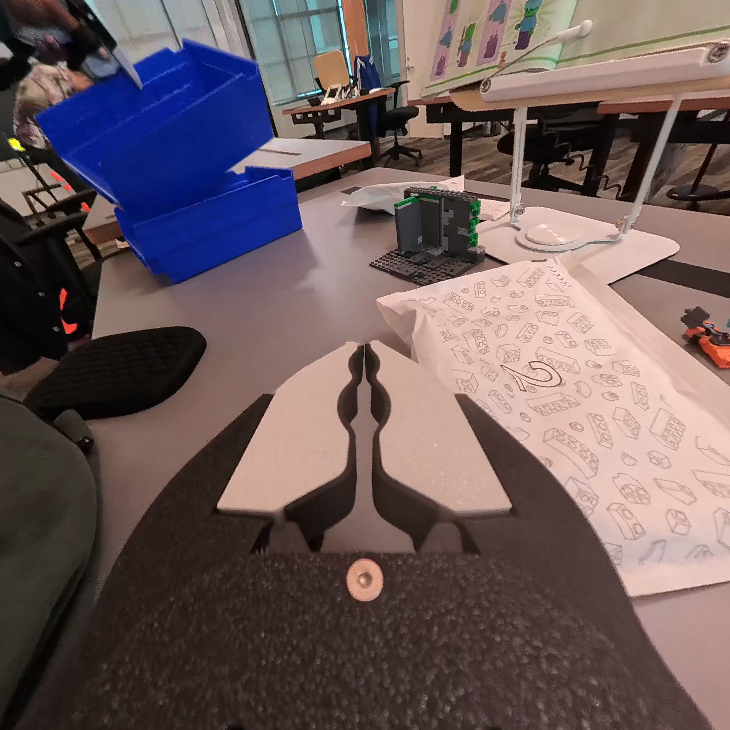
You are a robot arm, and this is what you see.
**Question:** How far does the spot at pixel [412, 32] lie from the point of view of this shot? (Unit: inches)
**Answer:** The depth of the spot at pixel [412, 32] is 168.9 inches.

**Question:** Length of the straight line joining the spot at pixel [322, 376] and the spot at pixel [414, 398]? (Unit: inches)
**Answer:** Going straight from the spot at pixel [322, 376] to the spot at pixel [414, 398] covers 1.3 inches.

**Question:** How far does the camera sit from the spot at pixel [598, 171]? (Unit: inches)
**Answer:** In this image, the depth of the spot at pixel [598, 171] is roughly 64.2 inches.

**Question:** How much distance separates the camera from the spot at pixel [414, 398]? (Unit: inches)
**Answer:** In camera coordinates, the spot at pixel [414, 398] has a depth of 3.7 inches.

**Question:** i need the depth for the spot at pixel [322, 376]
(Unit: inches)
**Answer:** From the lens, the spot at pixel [322, 376] is about 4.1 inches away.

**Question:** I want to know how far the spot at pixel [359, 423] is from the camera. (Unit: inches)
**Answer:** The spot at pixel [359, 423] appears at a camera distance of 9.7 inches.

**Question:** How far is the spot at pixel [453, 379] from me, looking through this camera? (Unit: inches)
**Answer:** As far as I can tell, the spot at pixel [453, 379] is 7.6 inches from the camera.

